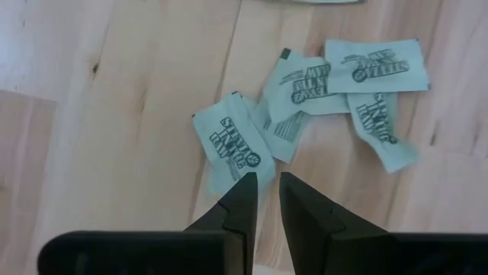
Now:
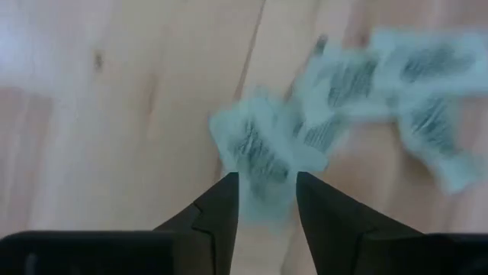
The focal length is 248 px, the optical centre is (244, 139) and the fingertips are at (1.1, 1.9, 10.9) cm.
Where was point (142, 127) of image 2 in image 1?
[135, 127]
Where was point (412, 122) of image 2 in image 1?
[361, 115]
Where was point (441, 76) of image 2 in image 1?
[384, 77]
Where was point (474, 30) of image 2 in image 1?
[411, 38]
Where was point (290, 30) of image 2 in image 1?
[259, 40]
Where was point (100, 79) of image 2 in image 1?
[96, 82]
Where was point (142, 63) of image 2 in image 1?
[133, 68]
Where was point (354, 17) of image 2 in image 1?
[312, 29]
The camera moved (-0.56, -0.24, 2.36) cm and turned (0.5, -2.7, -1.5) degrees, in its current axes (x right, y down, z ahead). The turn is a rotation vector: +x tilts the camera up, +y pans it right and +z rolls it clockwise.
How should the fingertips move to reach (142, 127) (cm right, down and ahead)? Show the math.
In image 1: (135, 127)
Lens distortion: small
With the camera's turn undone = (135, 127) rotated by (-0.5, 2.7, 1.5) degrees = (149, 127)
Shift in x = 149 - 142 = 7 px, too small to triangulate
Depth: about 13.1 cm
Right of the camera = (x - centre x) * depth / focal length = (142 - 244) * 13.1 / 248 = -5.4 cm
Down from the camera = (y - centre y) * depth / focal length = (127 - 139) * 13.1 / 248 = -0.6 cm
From the fingertips = (right, down, depth) - fingertips = (-5.4, -0.6, 13.1) - (1.1, 1.9, 10.9) = (-6.5, -2.5, 2.2) cm
Between the fingers? no
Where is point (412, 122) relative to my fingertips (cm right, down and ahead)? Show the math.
In image 1: (361, 115)
Lens distortion: small
With the camera's turn undone = (361, 115) rotated by (-0.5, 2.7, 1.5) degrees = (376, 120)
Shift in x = 376 - 412 = -36 px
Pixels from centre = 376 - 244 = 132 px
Depth = (focal length * move right - pixels from centre * move ahead) / shift = (248 * (-0.56) - 132 * 2.36) / (-36) = (-138.88 - 311.52) / (-36) = -450.4 / (-36) = 12.5 cm
Right of the camera = (x - centre x) * depth / focal length = (412 - 244) * 12.5 / 248 = 8.5 cm
Down from the camera = (y - centre y) * depth / focal length = (122 - 139) * 12.5 / 248 = -0.9 cm
From the fingertips = (right, down, depth) - fingertips = (8.5, -0.9, 12.5) - (1.1, 1.9, 10.9) = (7.4, -2.8, 1.6) cm
Between the fingers? no
